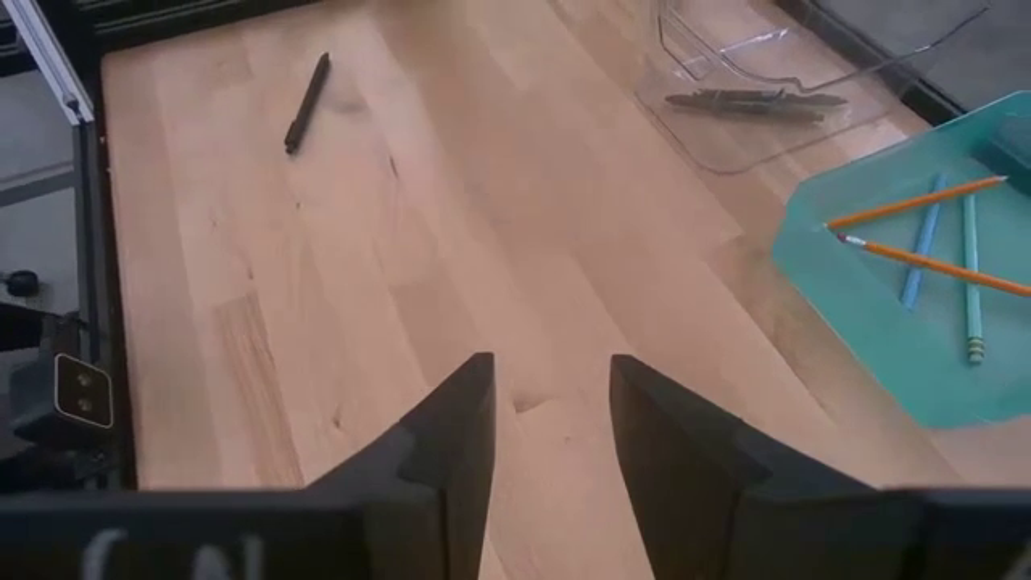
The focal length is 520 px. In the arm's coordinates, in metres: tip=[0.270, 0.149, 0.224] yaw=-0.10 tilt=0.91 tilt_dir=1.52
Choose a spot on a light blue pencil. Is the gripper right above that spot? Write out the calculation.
Light blue pencil: at (910, 289)
Going straight down, the gripper lands at: (558, 527)
Offset right in the picture ≈ 0.275 m
Offset up in the picture ≈ 0.166 m
Picture right, in the arm's axes = (cos(yaw), sin(yaw)) = (cos(-0.10), sin(-0.10)) = (0.995, -0.100)
Picture up, in the arm's axes = (-sin(yaw), cos(yaw)) = (0.100, 0.995)
Move = offset right × picture right + offset up × picture up = 0.275 × (0.995, -0.100) + 0.166 × (0.100, 0.995) = (0.290, 0.138) m
Goal = tip + move = (0.270, 0.149) + (0.290, 0.138) = (0.560, 0.287) m
Length of the move = √(0.290² + 0.138²) = 0.321 m
Lined up (within 0.02 m)? 0.321 ≥ 0.02, so no
